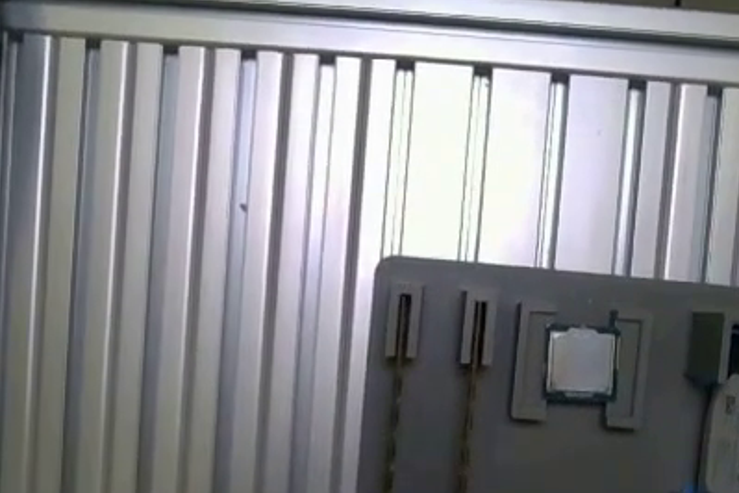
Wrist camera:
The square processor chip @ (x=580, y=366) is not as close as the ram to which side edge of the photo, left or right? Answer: Left.
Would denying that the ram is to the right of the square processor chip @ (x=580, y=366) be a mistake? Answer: No.
